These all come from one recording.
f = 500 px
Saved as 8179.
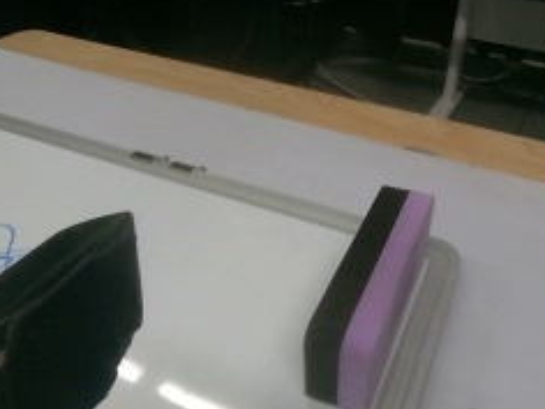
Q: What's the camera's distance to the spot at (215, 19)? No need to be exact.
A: roughly 169 cm
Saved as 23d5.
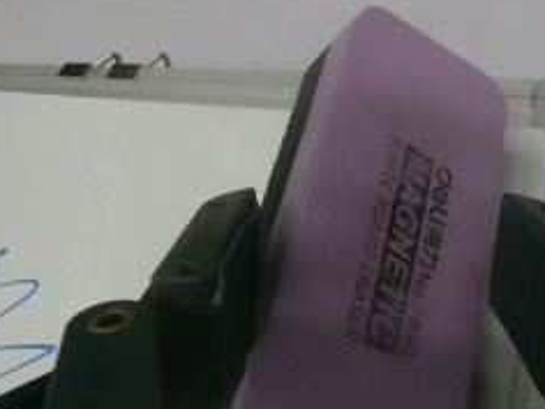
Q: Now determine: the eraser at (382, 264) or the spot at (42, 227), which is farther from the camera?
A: the spot at (42, 227)
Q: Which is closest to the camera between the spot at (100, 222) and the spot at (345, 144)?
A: the spot at (345, 144)
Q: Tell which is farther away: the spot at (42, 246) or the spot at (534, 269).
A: the spot at (42, 246)
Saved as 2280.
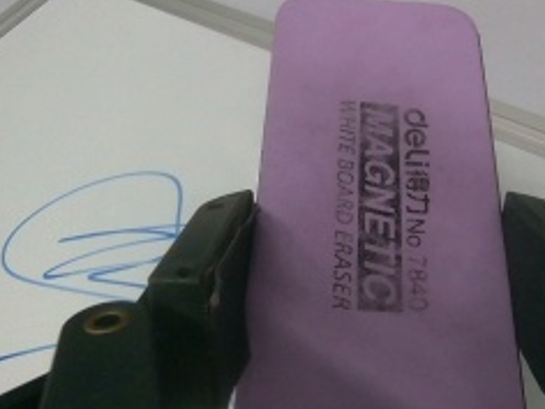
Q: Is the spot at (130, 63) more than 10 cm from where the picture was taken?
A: yes
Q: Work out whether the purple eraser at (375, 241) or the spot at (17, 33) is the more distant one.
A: the spot at (17, 33)
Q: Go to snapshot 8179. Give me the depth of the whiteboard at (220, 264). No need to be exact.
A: roughly 29 cm
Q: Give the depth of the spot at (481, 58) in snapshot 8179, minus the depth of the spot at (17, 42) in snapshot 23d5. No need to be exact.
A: 171 cm
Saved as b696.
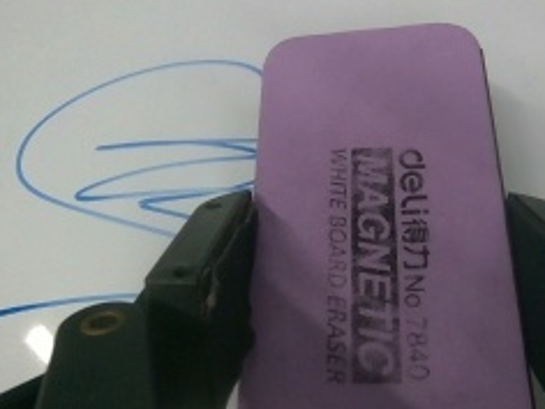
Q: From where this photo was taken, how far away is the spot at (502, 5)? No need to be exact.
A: roughly 14 cm
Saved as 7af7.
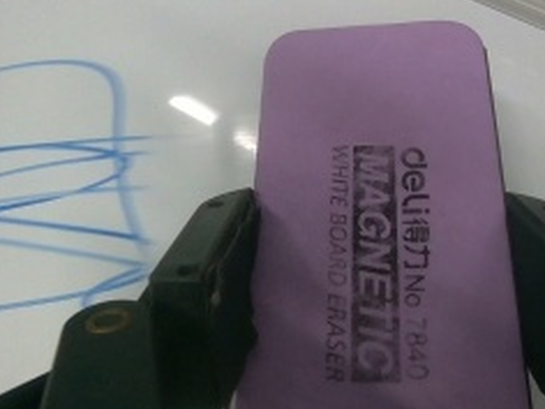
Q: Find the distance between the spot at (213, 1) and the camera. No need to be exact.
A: roughly 16 cm
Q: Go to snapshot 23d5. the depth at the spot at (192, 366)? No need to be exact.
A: roughly 7 cm
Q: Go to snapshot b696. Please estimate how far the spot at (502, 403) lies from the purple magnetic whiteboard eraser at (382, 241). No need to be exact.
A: roughly 3 cm
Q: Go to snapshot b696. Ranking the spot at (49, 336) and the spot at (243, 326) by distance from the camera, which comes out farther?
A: the spot at (49, 336)
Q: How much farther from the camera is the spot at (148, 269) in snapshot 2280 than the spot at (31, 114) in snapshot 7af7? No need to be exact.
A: 5 cm
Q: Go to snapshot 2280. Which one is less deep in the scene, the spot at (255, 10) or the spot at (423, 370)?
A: the spot at (423, 370)
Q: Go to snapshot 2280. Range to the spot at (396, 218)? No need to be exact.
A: roughly 9 cm
